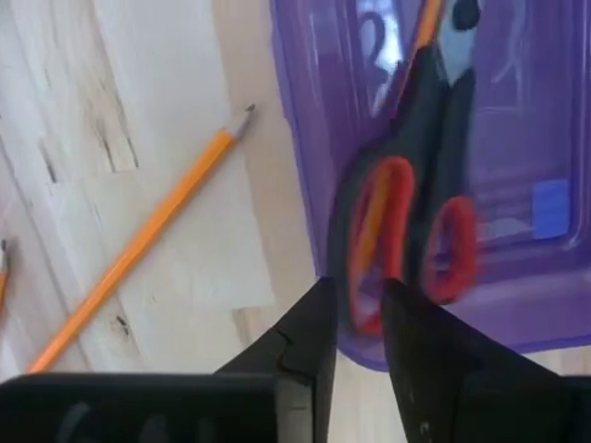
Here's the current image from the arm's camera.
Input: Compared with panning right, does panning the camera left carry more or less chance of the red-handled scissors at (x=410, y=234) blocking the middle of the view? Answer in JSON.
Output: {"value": "less"}
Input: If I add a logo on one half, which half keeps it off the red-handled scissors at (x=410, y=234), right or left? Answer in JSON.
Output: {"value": "left"}
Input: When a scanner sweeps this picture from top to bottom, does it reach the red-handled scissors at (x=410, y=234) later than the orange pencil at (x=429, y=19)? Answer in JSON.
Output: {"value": "yes"}
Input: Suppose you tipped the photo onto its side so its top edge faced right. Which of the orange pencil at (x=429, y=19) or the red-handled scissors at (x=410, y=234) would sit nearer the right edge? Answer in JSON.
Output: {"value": "the orange pencil"}
